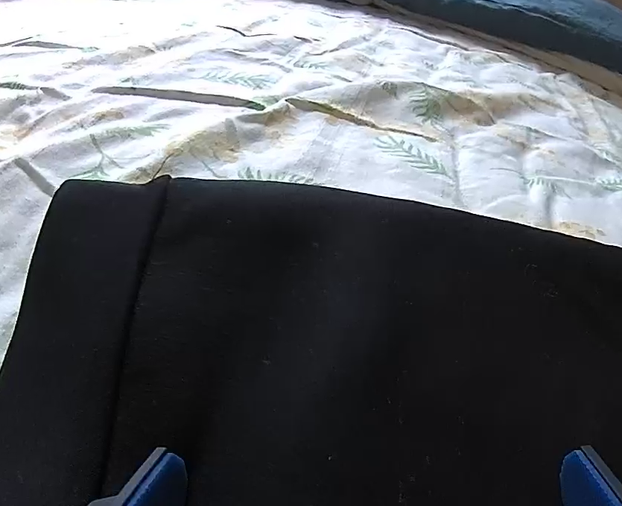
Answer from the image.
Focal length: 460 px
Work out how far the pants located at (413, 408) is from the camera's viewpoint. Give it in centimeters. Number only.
11.7
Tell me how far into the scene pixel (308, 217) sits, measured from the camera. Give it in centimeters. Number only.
15.5
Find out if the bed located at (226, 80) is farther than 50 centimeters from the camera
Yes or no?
No.
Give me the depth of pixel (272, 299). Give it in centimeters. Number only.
13.4
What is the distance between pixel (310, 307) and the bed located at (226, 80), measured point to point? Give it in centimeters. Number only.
23.5
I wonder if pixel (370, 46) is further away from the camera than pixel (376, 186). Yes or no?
Yes.
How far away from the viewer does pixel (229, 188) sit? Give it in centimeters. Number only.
16.0
